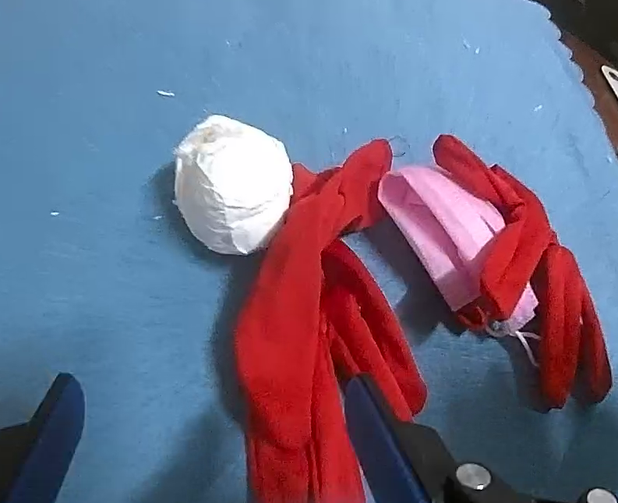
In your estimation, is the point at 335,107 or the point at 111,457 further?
the point at 335,107

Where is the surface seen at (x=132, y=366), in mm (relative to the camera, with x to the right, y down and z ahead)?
(-70, 47, 180)

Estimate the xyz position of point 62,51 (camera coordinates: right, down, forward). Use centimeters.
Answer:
(-16.1, -13.9, 27.4)

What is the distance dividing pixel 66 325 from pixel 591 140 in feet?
1.25

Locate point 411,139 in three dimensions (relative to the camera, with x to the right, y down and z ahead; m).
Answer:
(0.063, -0.066, 0.279)

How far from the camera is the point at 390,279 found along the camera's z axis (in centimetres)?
22.5

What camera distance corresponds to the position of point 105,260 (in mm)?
202

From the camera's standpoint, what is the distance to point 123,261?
0.666ft

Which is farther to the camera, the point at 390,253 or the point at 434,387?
the point at 390,253

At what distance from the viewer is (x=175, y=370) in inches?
7.21

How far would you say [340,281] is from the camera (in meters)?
0.19

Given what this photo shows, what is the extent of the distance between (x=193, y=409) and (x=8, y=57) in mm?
273

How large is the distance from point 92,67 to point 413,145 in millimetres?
206

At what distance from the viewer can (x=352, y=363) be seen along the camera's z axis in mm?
188

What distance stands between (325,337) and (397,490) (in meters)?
0.11

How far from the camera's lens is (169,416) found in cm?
17.3

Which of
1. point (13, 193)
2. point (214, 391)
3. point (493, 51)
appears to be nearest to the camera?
point (214, 391)

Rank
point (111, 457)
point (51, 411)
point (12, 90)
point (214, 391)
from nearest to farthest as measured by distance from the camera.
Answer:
point (51, 411), point (111, 457), point (214, 391), point (12, 90)

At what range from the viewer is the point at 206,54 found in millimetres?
290

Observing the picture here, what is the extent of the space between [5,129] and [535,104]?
0.37 m

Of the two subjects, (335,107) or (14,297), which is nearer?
(14,297)

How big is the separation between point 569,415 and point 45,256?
26.6 centimetres

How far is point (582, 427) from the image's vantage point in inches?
7.99
